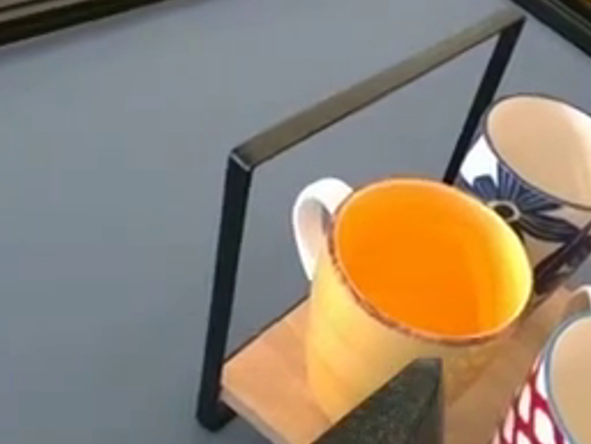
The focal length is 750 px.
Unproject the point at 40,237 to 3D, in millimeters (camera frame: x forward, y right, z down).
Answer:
(455, -136, 9)

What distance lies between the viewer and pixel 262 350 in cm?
37.0

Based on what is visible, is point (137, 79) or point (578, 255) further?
point (137, 79)

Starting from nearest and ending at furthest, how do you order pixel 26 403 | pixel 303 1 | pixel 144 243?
pixel 26 403 → pixel 144 243 → pixel 303 1

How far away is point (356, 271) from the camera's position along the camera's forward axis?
310 millimetres

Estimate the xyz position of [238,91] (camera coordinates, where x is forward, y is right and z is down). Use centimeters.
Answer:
(57.4, -3.7, -9.5)

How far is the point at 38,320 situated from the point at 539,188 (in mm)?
264

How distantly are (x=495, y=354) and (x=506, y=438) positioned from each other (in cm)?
3.5

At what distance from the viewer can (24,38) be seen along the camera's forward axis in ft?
1.839

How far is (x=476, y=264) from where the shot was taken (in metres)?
0.318

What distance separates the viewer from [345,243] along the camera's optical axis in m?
0.302

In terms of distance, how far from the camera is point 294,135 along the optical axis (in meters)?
0.268

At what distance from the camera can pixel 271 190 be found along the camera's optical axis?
51.4 cm

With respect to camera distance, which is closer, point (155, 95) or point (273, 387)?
point (273, 387)

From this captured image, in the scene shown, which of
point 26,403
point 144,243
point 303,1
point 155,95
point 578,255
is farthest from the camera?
point 303,1

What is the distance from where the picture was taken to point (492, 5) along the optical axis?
76.1 centimetres

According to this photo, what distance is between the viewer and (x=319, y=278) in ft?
0.981

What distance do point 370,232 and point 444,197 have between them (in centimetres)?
3.7

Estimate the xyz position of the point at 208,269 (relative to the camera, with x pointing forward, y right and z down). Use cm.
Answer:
(46.1, -4.8, 2.8)

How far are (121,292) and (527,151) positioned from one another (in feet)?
0.768

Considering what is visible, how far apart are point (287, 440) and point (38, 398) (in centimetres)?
12.7

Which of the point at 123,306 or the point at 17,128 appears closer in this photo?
the point at 123,306

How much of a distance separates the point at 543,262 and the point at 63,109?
0.329m
